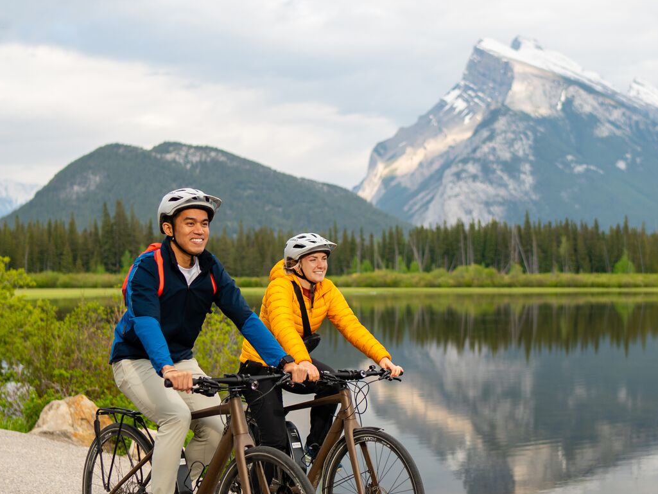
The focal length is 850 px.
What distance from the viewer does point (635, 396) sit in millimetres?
28804

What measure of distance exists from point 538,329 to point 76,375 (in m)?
42.9

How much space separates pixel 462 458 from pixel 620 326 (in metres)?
41.7

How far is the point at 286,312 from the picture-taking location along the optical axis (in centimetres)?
711

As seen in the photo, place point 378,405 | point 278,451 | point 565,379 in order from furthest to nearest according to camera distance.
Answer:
point 565,379
point 378,405
point 278,451

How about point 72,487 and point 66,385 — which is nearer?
point 72,487

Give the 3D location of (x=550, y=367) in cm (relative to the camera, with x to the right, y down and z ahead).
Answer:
(959, 523, 3610)

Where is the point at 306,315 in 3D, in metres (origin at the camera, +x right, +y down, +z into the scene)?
(-0.18, 0.59, 7.26)

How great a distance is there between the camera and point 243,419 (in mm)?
5764

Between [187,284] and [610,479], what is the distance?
13.4 m

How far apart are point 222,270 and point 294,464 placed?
1.57 meters

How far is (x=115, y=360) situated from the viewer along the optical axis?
20.4ft

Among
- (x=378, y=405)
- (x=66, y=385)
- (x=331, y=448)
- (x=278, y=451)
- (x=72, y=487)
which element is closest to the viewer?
(x=278, y=451)

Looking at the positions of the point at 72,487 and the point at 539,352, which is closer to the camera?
the point at 72,487

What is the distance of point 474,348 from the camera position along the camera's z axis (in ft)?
146

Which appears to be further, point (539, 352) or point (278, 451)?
point (539, 352)

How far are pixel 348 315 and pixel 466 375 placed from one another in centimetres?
2809

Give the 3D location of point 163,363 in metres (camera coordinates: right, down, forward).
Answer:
(-1.08, 0.76, 5.69)

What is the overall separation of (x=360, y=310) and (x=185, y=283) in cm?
7334

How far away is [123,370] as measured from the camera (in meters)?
6.13

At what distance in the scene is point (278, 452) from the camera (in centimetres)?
562

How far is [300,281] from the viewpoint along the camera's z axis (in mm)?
7302

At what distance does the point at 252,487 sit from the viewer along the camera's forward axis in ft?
19.3
